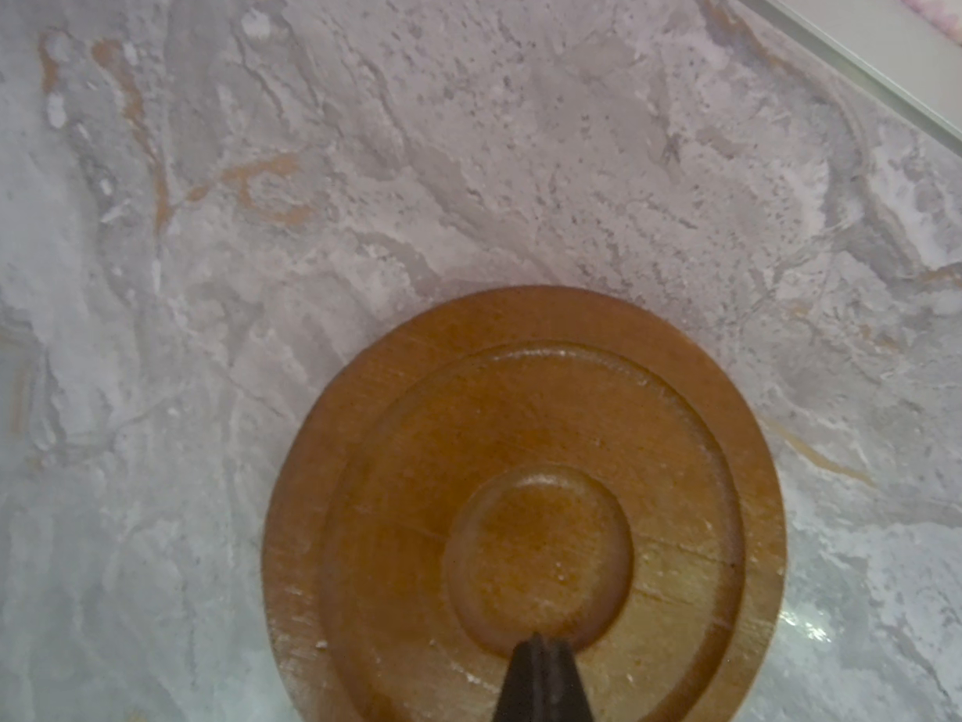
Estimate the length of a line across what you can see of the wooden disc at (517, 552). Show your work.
True size ~ 11.0 cm
Edge pixels: (263, 582), (783, 521)
Size in the image = sqrt((783 - 263)**2 + (582 - 521)**2) = 524 px
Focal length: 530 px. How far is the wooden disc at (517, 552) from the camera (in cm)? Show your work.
Depth = focal length * true size / size in the image = 530 * 11.0 / 524 = 11.1 cm
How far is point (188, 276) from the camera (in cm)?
10.9
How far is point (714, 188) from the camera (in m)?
0.124
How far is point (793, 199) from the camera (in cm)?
12.7
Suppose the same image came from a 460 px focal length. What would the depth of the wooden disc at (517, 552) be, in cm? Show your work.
Depth = focal length * true size / size in the image = 460 * 11.0 / 524 = 9.7 cm
